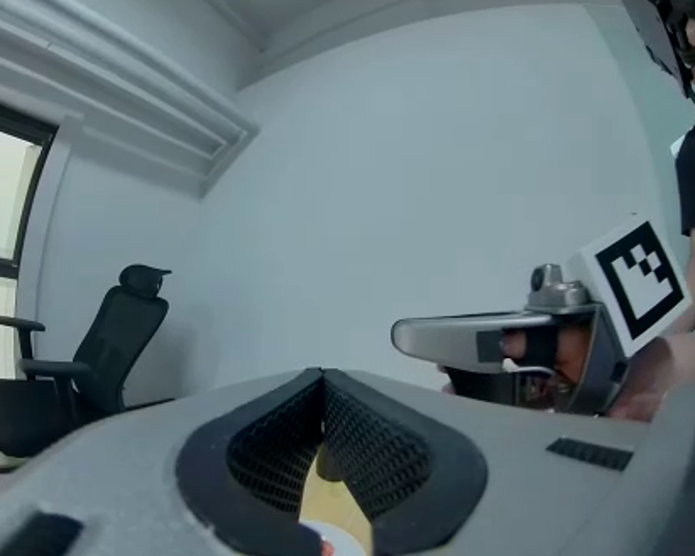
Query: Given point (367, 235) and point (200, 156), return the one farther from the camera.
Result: point (200, 156)
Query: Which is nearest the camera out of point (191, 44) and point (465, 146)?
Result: point (465, 146)
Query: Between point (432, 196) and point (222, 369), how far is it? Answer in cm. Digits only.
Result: 145.3
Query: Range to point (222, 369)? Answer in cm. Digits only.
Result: 139.8
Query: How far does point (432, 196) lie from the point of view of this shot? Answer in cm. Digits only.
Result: 95.5
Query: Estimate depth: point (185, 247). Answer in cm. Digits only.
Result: 158.1
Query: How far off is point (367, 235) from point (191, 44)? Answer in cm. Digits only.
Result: 185.2
